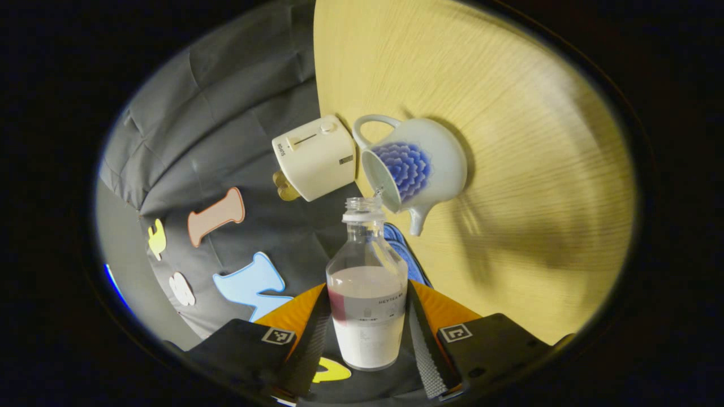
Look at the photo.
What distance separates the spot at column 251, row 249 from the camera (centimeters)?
49.4 centimeters

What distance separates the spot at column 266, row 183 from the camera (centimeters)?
54.7 centimeters

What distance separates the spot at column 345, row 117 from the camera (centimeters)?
32.0 centimeters

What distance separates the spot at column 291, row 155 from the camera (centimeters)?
30.3 centimeters

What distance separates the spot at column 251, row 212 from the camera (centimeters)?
52.2 centimeters

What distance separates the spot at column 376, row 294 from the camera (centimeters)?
9.7 centimeters

